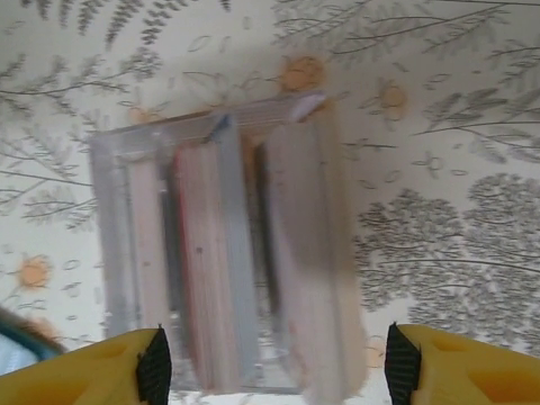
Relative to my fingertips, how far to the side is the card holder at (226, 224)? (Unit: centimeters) Left: 1.6 cm
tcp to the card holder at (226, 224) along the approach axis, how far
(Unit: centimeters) 5.8 cm
